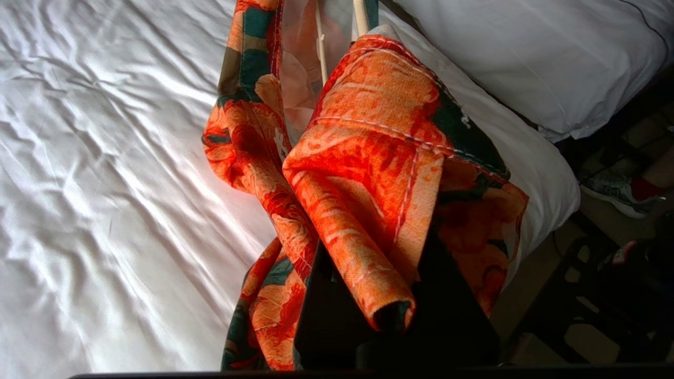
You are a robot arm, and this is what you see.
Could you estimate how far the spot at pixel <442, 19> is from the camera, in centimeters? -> 115.4
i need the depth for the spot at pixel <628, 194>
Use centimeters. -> 124.3
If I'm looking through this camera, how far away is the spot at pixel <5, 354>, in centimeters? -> 31.7
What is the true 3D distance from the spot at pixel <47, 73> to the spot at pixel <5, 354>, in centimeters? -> 37.8
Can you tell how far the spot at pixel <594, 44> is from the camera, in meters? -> 0.895
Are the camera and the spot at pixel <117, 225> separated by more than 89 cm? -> no
